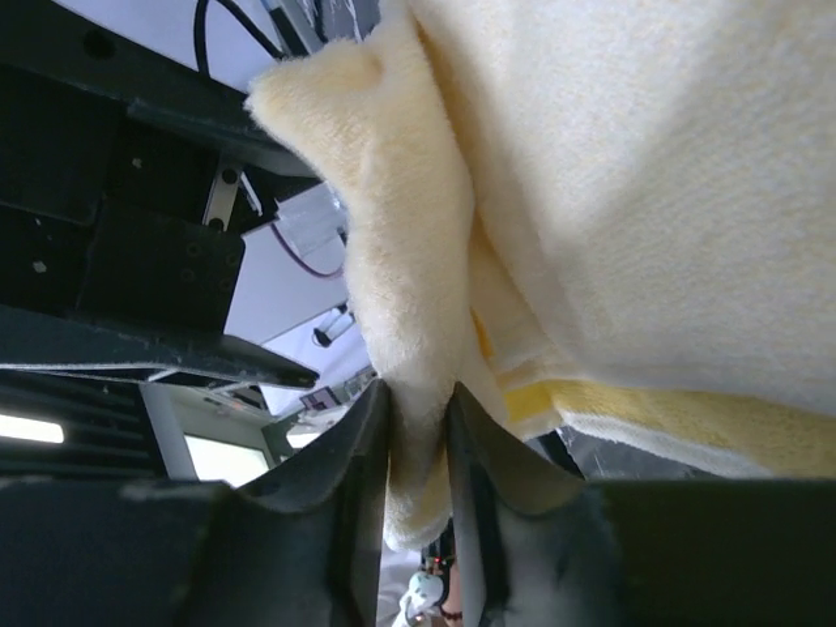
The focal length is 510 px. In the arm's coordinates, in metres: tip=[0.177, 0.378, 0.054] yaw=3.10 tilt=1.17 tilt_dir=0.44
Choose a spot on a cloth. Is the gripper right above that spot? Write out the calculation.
Cloth: pixel (584, 188)
Where the gripper would land: (478, 356)
Offset right in the picture ≈ -0.009 m, ignoring height (the point only appears right of the landing spot because of the viewpoint)
Offset up in the picture ≈ 0.072 m
Picture right, in the arm's axes = (cos(yaw), sin(yaw)) = (cos(3.10), sin(3.10)) = (-0.999, 0.042)
Picture up, in the arm's axes = (-sin(yaw), cos(yaw)) = (-0.042, -0.999)
Move = offset right × picture right + offset up × picture up = -0.009 × (-0.999, 0.042) + 0.072 × (-0.042, -0.999) = (0.006, -0.072) m
Target = tip + move = (0.177, 0.378) + (0.006, -0.072) = (0.183, 0.306) m
Length of the move = √(0.006² + (-0.072)²) = 0.072 m
Lined up (within 0.02 m)? 0.072 ≥ 0.02, so no
